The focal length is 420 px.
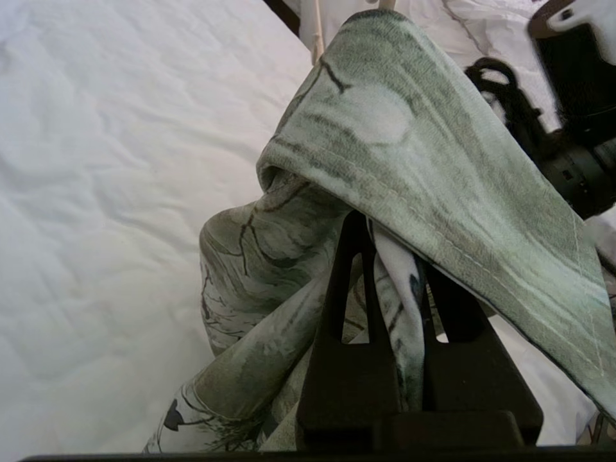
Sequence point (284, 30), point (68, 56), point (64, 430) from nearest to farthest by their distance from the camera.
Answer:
point (64, 430) → point (68, 56) → point (284, 30)

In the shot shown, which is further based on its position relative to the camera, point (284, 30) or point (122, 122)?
point (284, 30)

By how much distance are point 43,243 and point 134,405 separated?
184 mm

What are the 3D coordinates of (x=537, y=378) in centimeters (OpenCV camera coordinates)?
(29.0, 18.8, 49.7)

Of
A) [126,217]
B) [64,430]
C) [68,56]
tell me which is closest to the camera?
[64,430]

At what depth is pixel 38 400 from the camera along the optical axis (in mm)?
344

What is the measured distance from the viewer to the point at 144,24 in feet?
2.186

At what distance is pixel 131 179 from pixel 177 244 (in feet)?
0.337

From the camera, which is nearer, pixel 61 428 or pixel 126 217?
pixel 61 428

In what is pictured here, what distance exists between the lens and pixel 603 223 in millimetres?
946

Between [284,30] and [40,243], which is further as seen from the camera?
[284,30]

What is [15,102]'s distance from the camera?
0.517 meters

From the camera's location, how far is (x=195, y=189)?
0.507 meters

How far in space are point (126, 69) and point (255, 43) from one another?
22.4 centimetres

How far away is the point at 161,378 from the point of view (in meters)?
0.371

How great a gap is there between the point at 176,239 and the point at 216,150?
0.153m

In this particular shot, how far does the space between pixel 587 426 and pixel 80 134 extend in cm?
74.7

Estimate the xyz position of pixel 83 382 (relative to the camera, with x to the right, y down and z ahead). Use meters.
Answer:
(-0.184, 0.125, 0.358)

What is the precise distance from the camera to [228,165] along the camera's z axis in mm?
545

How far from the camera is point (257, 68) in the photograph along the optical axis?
683 millimetres

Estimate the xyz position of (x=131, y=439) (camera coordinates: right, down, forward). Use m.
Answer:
(-0.138, 0.165, 0.339)

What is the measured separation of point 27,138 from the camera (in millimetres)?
490

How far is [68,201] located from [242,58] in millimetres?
367
